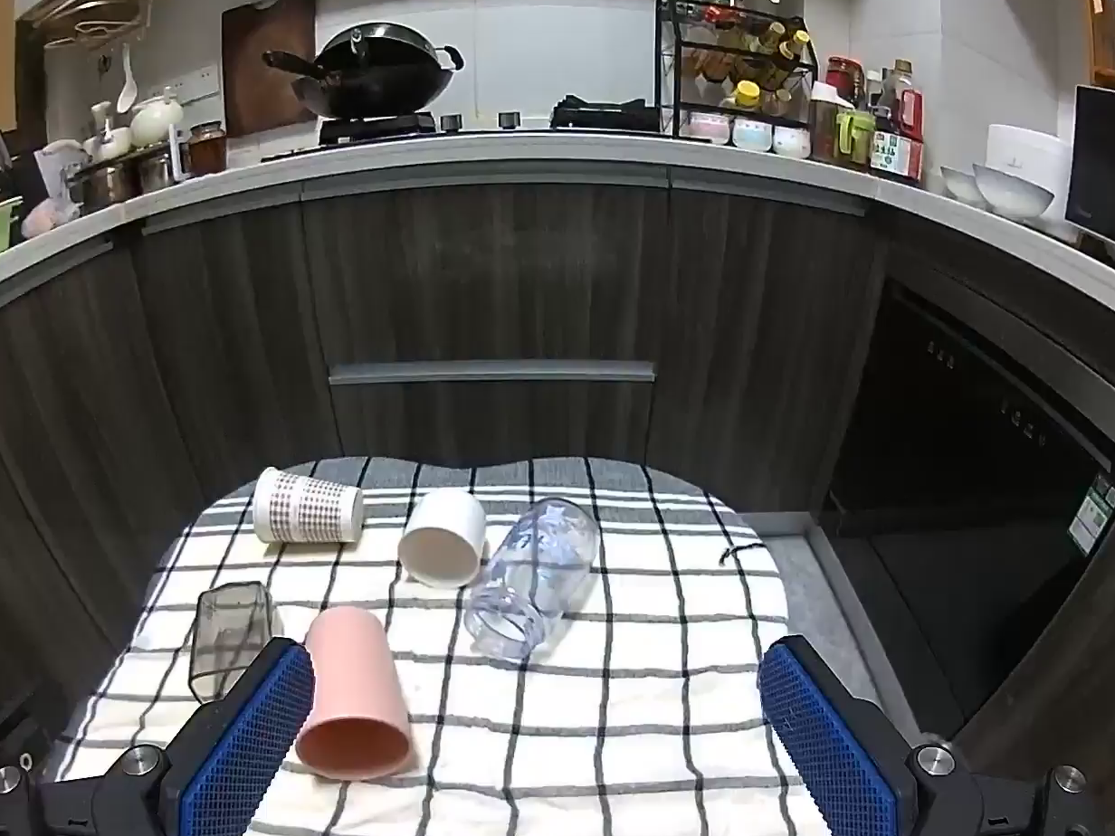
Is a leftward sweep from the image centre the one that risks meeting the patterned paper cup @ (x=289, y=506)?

Yes.

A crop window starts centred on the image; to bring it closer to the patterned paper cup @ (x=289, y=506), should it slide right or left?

Left.

